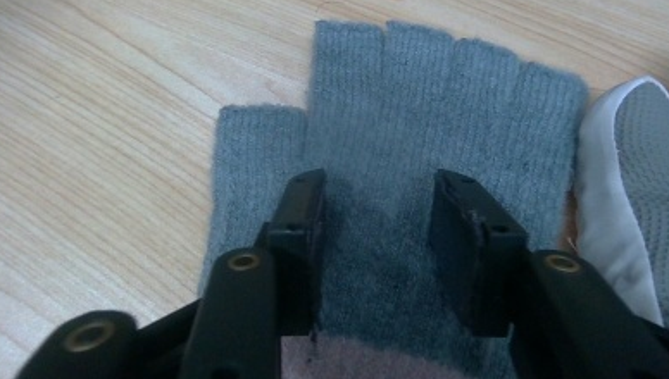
**Question:** Q: distance between the surface at (649, 250) and the surface at (42, 126)? [centimetres] Just the number.
**Answer:** 19

**Question:** Q: distance between the surface at (625, 292) and the surface at (140, 126)? [centimetres] Just the number.
**Answer:** 15

**Question:** Q: distance between the surface at (385, 341) and the surface at (476, 298)? [centimetres] Just the number.
**Answer:** 3

**Question:** I need to know which of the surface at (140, 126) and the surface at (625, 292) is farther from the camera.
**Answer:** surface at (140, 126)

